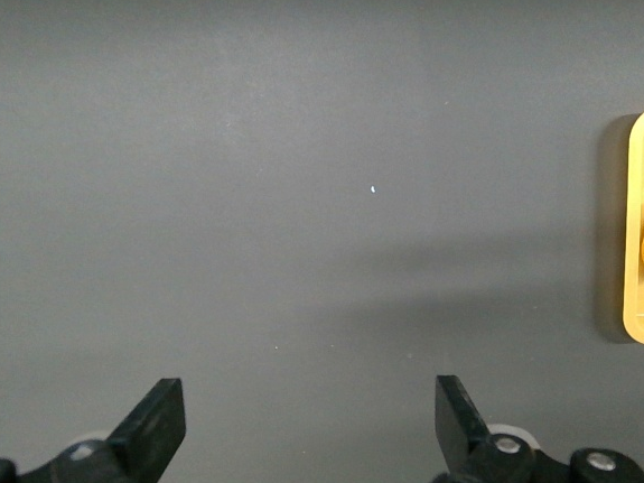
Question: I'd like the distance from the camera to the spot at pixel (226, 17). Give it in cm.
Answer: 45.7 cm.

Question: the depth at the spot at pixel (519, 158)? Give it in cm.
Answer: 46.8 cm.

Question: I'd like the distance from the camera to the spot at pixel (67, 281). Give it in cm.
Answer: 52.1 cm.

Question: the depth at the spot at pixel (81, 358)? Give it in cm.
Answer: 54.0 cm.

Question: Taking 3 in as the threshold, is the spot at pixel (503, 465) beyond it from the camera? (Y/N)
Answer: Y.

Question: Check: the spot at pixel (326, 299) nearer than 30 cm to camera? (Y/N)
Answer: N.

